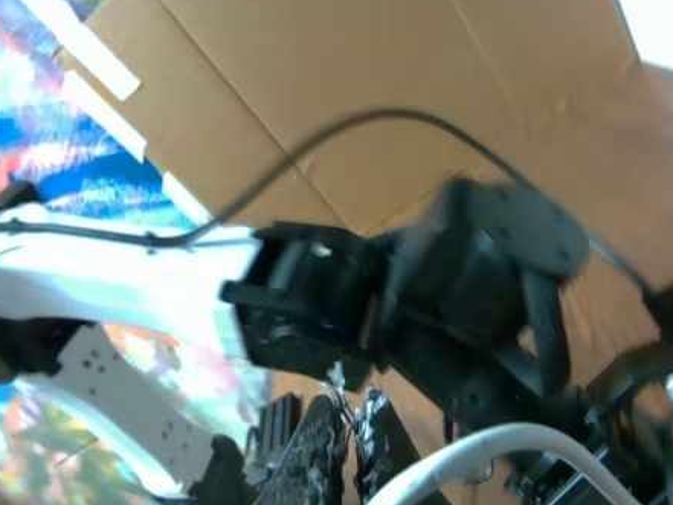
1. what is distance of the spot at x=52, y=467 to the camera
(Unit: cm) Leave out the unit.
138.2
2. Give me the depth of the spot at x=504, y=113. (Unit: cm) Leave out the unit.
91.4
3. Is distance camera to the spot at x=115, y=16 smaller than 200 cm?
Yes.
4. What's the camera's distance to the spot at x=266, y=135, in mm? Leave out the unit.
926
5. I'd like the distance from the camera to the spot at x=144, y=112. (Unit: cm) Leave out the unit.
89.3
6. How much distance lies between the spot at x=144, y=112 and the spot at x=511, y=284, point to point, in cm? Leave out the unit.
84.6
